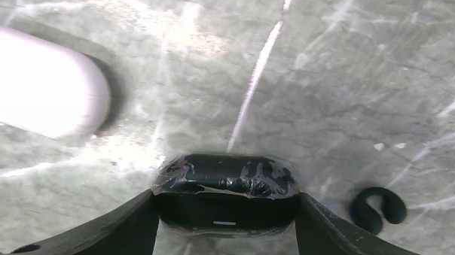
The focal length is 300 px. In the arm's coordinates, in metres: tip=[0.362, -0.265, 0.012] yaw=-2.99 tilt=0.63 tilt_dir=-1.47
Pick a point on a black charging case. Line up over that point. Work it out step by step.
Black charging case: pixel (224, 184)
Where the gripper would land: (228, 197)
Offset right in the image ≈ -0.002 m
Offset up in the image ≈ 0.013 m
Image right, in the arm's axes = (cos(yaw), sin(yaw)) = (cos(-2.99), sin(-2.99)) = (-0.989, -0.151)
Image up, in the arm's axes = (-sin(yaw), cos(yaw)) = (0.151, -0.989)
Move = offset right * image right + offset up * image up = -0.002 * (-0.989, -0.151) + 0.013 * (0.151, -0.989) = (0.004, -0.013) m
New position = tip + move = (0.362, -0.265) + (0.004, -0.013) = (0.366, -0.278) m
Length of the move = sqrt(0.004^2 + (-0.013)^2) = 0.014 m
Lined up before moving (within 0.02 m)? 0.014 < 0.02, so yes
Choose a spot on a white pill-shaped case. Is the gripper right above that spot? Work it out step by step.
White pill-shaped case: pixel (47, 85)
Where the gripper would land: (228, 197)
Offset right in the image ≈ -0.073 m
Offset up in the image ≈ 0.054 m
Image right, in the arm's axes = (cos(yaw), sin(yaw)) = (cos(-2.99), sin(-2.99)) = (-0.989, -0.151)
Image up, in the arm's axes = (-sin(yaw), cos(yaw)) = (0.151, -0.989)
Move = offset right * image right + offset up * image up = -0.073 * (-0.989, -0.151) + 0.054 * (0.151, -0.989) = (0.080, -0.042) m
New position = tip + move = (0.362, -0.265) + (0.080, -0.042) = (0.442, -0.307) m
Length of the move = sqrt(0.080^2 + (-0.042)^2) = 0.090 m
Lined up (within 0.02 m)? 0.090 >= 0.02, so no
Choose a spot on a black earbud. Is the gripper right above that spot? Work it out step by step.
Black earbud: pixel (378, 209)
Where the gripper would land: (228, 197)
Offset right in the image ≈ 0.076 m
Offset up in the image ≈ -0.006 m
Image right, in the arm's axes = (cos(yaw), sin(yaw)) = (cos(-2.99), sin(-2.99)) = (-0.989, -0.151)
Image up, in the arm's axes = (-sin(yaw), cos(yaw)) = (0.151, -0.989)
Move = offset right * image right + offset up * image up = 0.076 * (-0.989, -0.151) + (-0.006) * (0.151, -0.989) = (-0.076, -0.006) m
New position = tip + move = (0.362, -0.265) + (-0.076, -0.006) = (0.286, -0.271) m
Length of the move = sqrt((-0.076)^2 + (-0.006)^2) = 0.076 m
Lined up (within 0.02 m)? 0.076 >= 0.02, so no
